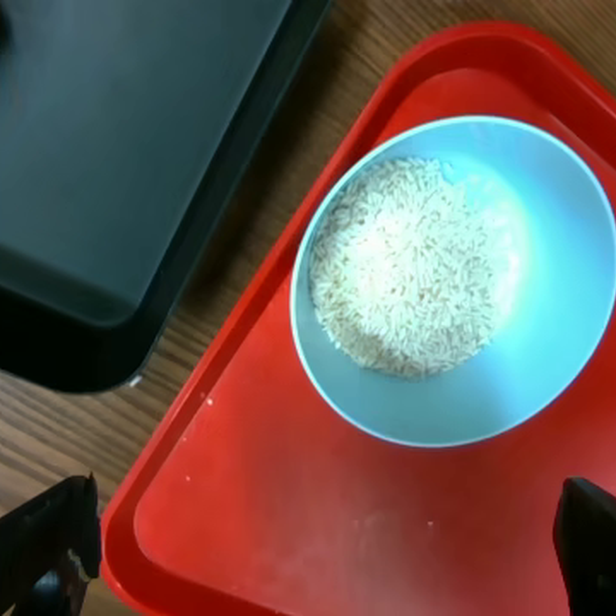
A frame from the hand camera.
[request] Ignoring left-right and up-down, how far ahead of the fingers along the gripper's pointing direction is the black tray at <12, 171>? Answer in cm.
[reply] About 13.0 cm.
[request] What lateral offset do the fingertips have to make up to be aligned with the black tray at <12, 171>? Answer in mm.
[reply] Left by 114 mm.
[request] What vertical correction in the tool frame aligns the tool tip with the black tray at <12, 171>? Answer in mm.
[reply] Up by 29 mm.
